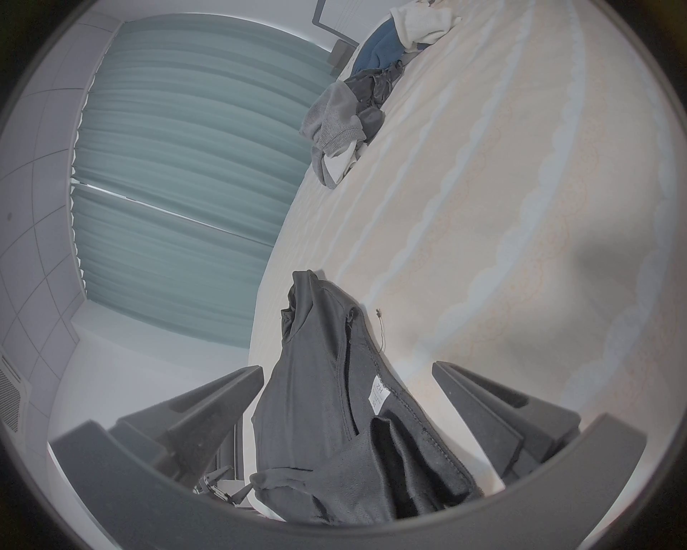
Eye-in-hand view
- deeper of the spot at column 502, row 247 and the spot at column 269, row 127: The spot at column 269, row 127
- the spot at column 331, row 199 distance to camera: 390 millimetres
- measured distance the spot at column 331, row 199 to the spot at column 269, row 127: 1316 millimetres
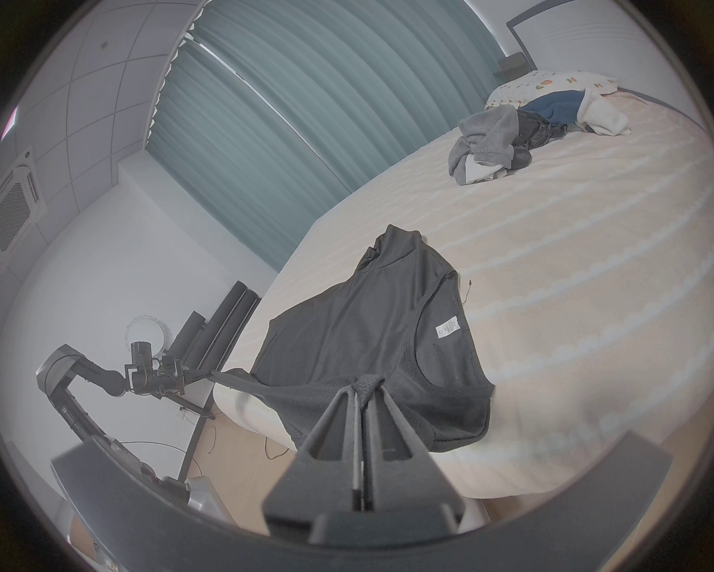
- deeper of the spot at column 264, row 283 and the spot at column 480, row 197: The spot at column 264, row 283
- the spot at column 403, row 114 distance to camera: 1120 millimetres
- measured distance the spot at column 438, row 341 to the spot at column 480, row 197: 324 millimetres
